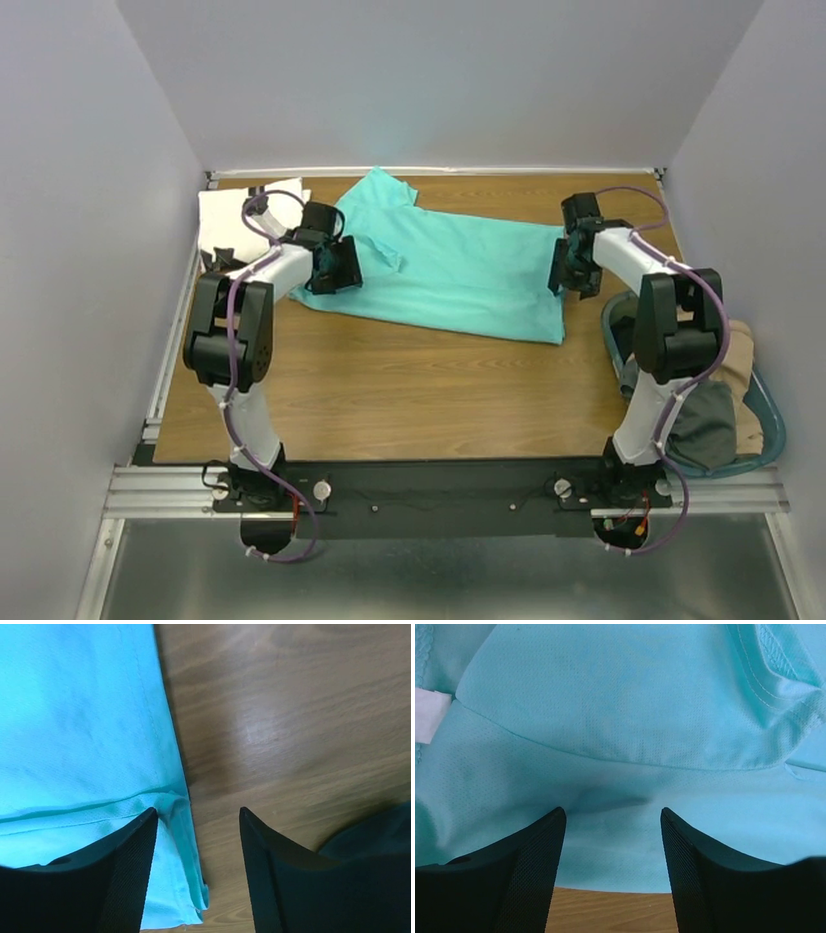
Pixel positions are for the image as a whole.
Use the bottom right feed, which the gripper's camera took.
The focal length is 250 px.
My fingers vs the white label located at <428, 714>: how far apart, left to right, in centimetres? 8.6 cm to the left
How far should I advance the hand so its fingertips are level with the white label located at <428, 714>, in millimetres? 19 mm
